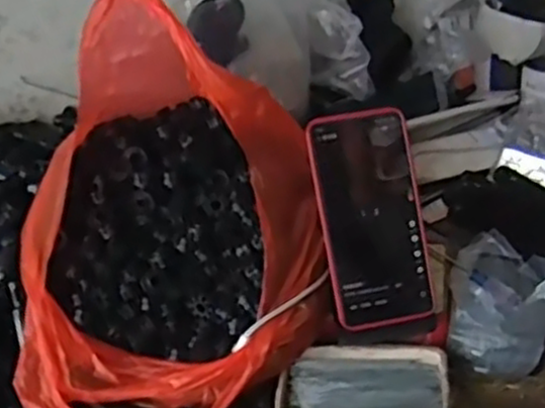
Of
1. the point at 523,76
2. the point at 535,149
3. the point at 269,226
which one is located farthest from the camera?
the point at 523,76

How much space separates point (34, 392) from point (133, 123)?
0.773 feet

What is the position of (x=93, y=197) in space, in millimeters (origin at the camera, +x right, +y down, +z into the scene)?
(-133, -3, 599)

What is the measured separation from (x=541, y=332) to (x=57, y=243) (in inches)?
14.61

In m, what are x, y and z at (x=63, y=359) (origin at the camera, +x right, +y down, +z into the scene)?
(-0.143, 0.108, 0.538)

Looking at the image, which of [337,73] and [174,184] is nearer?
[174,184]

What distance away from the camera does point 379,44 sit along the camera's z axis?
842mm

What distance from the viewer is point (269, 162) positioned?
601 millimetres

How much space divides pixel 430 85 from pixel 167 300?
0.440 metres

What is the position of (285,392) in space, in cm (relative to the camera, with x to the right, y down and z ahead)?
(1.0, 14.6, 57.2)

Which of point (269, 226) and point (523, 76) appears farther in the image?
point (523, 76)

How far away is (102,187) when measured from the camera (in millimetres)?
603

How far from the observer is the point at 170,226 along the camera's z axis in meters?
0.590

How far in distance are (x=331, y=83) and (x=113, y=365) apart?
16.58 inches

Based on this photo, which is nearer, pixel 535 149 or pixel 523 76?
pixel 535 149

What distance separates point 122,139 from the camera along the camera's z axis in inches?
24.78

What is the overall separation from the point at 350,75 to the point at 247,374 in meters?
0.398

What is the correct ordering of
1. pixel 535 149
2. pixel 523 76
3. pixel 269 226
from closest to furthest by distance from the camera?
pixel 269 226
pixel 535 149
pixel 523 76

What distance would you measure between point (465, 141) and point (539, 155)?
0.107 meters

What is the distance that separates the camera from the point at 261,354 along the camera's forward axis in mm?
543

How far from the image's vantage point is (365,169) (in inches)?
22.72

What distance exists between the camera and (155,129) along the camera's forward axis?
0.647 m

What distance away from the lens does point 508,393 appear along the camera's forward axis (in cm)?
57.0
